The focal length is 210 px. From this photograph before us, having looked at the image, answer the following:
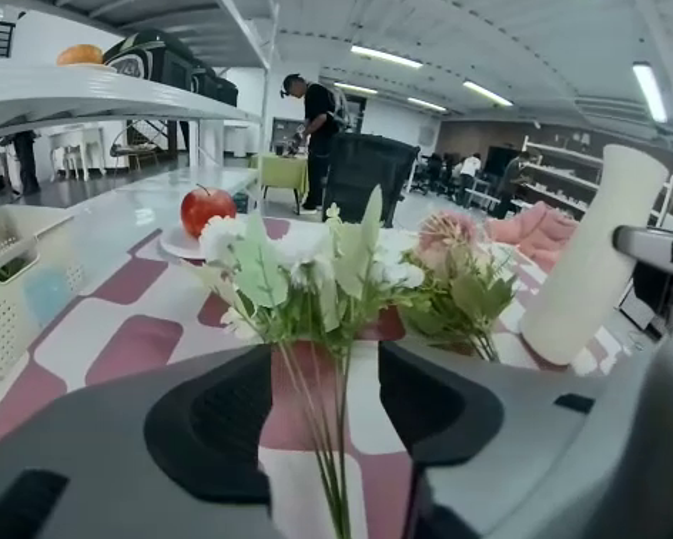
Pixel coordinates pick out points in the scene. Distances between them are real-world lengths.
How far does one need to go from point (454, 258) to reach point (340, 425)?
17.3 cm

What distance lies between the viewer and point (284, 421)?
0.423 ft

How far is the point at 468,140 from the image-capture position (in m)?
4.72

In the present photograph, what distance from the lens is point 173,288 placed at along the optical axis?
0.653 ft

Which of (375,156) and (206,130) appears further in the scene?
(206,130)

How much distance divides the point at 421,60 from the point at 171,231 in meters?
5.10

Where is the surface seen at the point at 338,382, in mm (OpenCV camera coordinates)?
(2, 88, 159)

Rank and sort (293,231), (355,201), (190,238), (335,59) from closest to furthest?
(190,238), (293,231), (355,201), (335,59)

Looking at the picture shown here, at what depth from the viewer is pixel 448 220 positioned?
0.21 metres

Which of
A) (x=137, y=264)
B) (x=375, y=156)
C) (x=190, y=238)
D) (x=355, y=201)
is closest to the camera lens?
(x=137, y=264)

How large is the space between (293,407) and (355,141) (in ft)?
3.87

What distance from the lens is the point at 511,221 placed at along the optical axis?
4.942 ft

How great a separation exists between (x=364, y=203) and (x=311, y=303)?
1237mm

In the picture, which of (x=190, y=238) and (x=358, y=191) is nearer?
(x=190, y=238)

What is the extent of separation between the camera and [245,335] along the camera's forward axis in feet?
0.57

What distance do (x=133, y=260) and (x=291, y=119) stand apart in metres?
5.26

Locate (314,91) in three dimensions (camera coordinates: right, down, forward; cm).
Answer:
(-21.3, -183.6, 178.1)

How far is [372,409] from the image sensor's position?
14.9cm

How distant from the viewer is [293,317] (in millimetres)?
161

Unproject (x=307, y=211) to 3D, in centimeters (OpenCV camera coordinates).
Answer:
(-35.9, -71.0, 255.8)

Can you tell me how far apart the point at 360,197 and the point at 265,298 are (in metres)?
1.24

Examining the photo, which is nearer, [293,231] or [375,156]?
[293,231]

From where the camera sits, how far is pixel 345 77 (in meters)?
4.23
